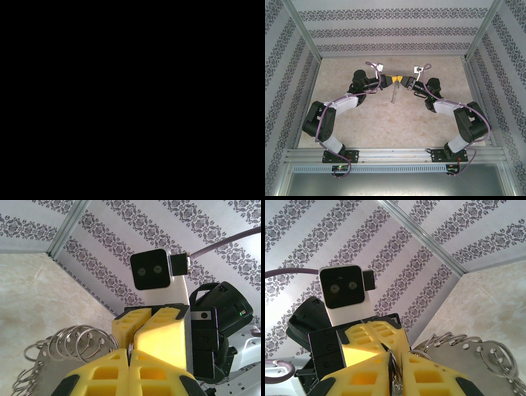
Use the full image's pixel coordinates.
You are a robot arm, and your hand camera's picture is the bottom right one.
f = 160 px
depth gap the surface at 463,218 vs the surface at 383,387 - 0.489 m
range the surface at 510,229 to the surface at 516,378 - 0.425 m
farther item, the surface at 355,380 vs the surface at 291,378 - The surface at 291,378
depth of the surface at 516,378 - 0.241 m
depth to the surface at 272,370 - 0.274 m
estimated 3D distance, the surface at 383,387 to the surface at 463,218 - 0.626 m
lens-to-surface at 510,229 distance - 0.466 m
